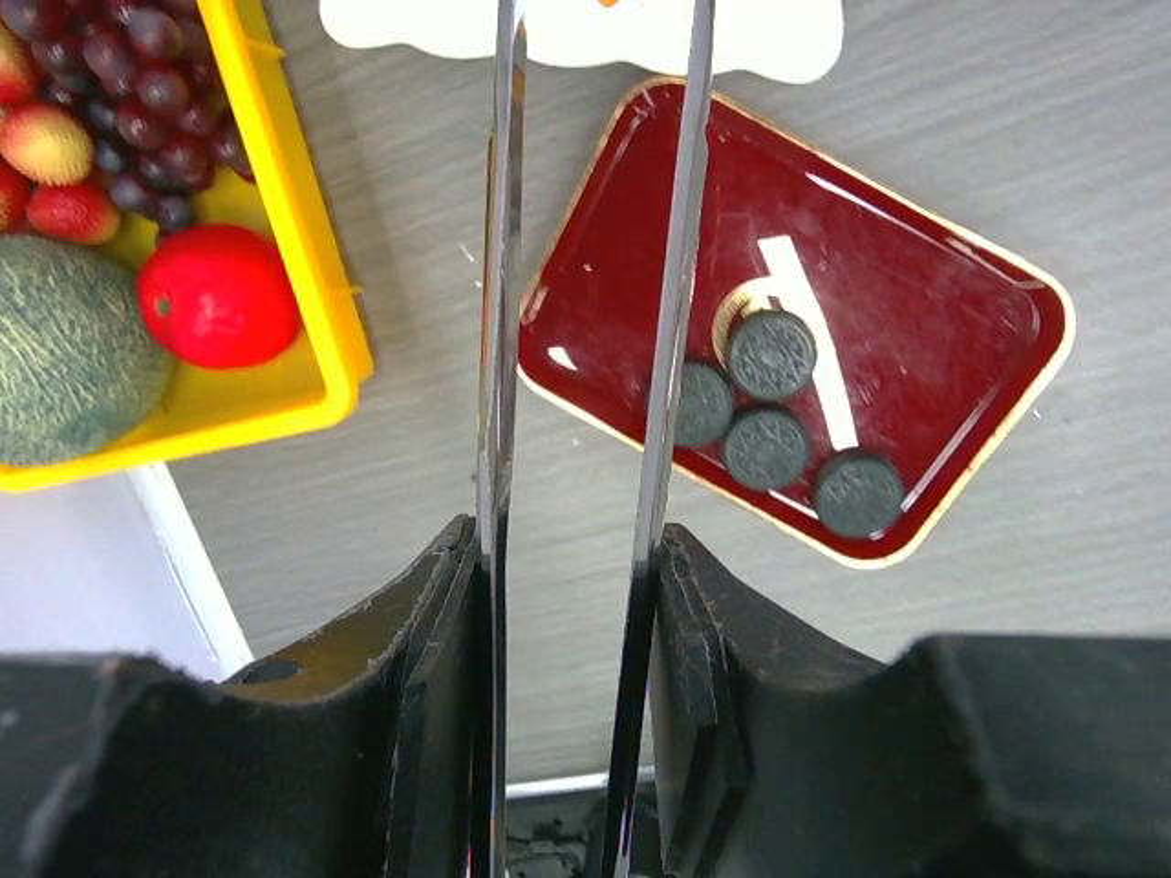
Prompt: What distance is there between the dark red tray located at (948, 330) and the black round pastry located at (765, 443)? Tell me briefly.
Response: Roughly 10.4 cm in a straight line.

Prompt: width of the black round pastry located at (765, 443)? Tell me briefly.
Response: About 4.4 cm.

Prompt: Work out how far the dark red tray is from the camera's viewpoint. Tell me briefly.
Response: About 35.2 cm from the camera.

